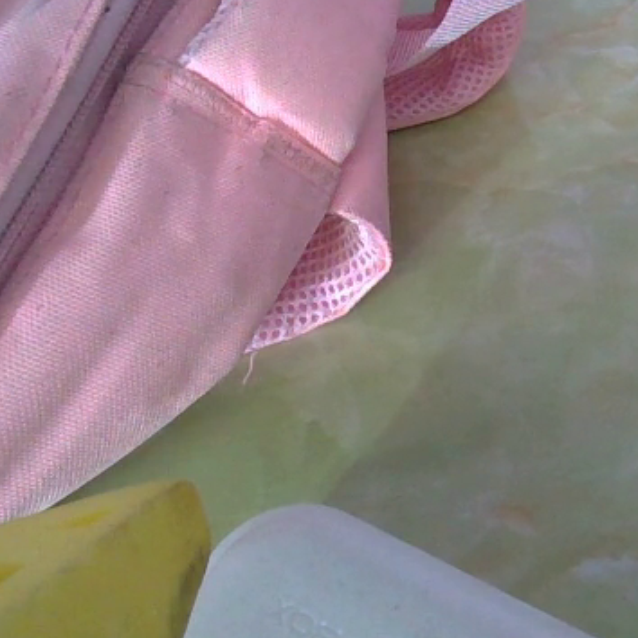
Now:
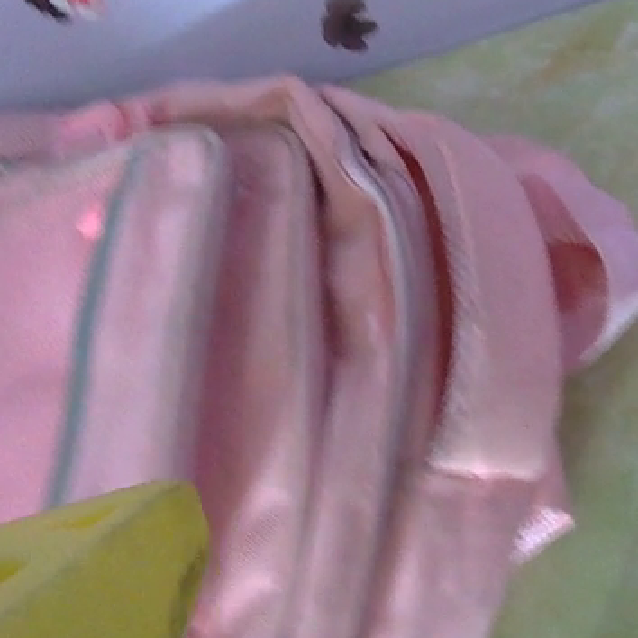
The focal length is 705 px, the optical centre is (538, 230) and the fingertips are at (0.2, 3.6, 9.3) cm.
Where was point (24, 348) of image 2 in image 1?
out of view
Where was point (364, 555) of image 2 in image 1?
[46, 119]
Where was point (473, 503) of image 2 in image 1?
[234, 141]
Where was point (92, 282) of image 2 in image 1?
out of view
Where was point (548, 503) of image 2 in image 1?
[357, 209]
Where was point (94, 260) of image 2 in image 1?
out of view
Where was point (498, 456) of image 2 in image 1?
[278, 90]
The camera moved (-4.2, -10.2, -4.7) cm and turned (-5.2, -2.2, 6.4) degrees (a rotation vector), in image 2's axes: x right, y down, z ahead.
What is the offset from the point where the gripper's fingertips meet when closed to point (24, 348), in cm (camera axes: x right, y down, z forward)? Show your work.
Same point in image 1: out of view, so can't triangulate
Estimated depth ≈ 26.0 cm
Right of the camera ≈ -19.3 cm
Down from the camera ≈ 4.4 cm
From the fingertips = (right, down, depth) - fingertips = (-19.3, 4.4, 26.0) - (0.2, 3.6, 9.3) = (-19.5, 0.8, 16.7) cm
Is that point where the fingertips would close? no
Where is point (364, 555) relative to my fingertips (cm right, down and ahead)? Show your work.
Same point in image 1: (46, 119)
Lens distortion: small
Corrected for the turn = (46, 119) rotated by (5.2, 2.2, -6.4) degrees = (66, 110)
Disparity in y = 110 - 555 = -445 px
Pixels from centre = 110 - 230 = -120 px
Depth = (focal length · move down - pixels from centre · move ahead) / disparity = (705 · (-10.2) - (-120) · (-4.7)) / (-445) = (-7191 - 564) / (-445) = -7755 / (-445) = 17.4 cm
Right of the camera = (x - centre x) · depth / focal length = (364 - 538) · 17.4 / 705 = -4.3 cm
Down from the camera = (y - centre y) · depth / focal length = (555 - 230) · 17.4 / 705 = 8.0 cm
From the fingertips = (right, down, depth) - fingertips = (-4.3, 8.0, 17.4) - (0.2, 3.6, 9.3) = (-4.5, 4.4, 8.1) cm
Is that point where the fingertips would close? no
